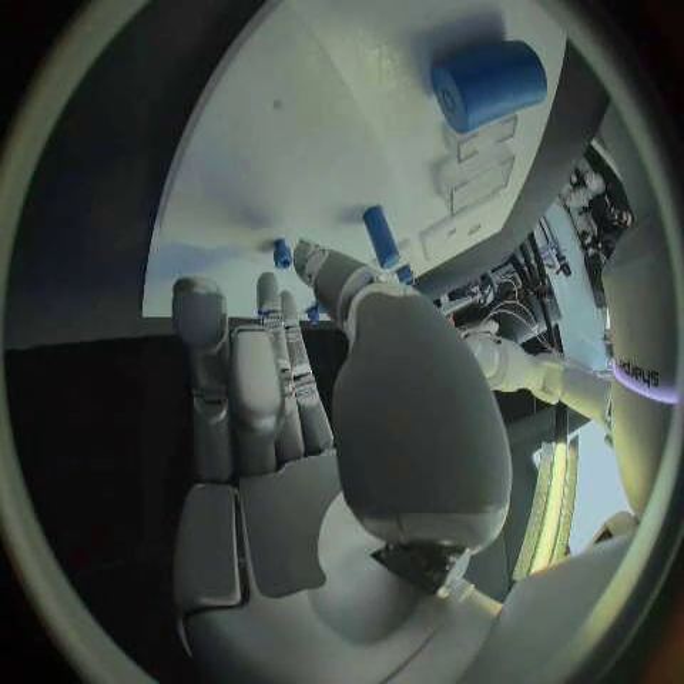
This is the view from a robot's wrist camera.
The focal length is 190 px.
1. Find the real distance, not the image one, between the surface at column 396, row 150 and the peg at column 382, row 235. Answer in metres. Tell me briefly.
Approximately 0.049 m.
